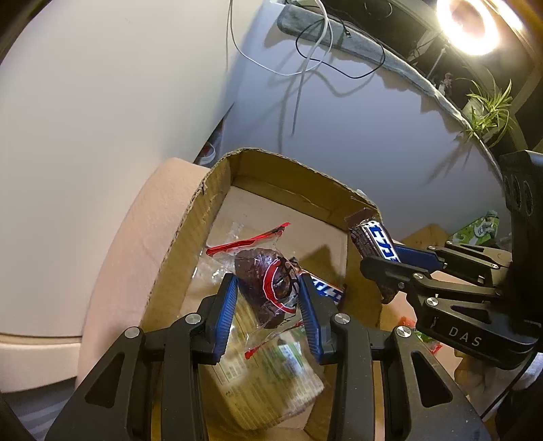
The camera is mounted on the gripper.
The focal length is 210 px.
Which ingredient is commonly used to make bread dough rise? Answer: Yeast.
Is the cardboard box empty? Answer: No, it is not.
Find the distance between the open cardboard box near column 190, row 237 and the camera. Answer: ~154 mm
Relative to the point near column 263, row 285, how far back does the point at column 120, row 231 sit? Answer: ~80 mm
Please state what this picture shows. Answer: The picture shows a gripper holding a transparent, red-edged packet over an open cardboard box containing other packaged items.
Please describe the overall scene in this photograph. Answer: Two dark gripper fingers hold a clear packet with red edges and dark reddish-brown contents above an open cardboard box. Other packaged items lie inside the box, which rests on a table. Black equipment appears on the right, with a bright light and a green plant toward the upper right.
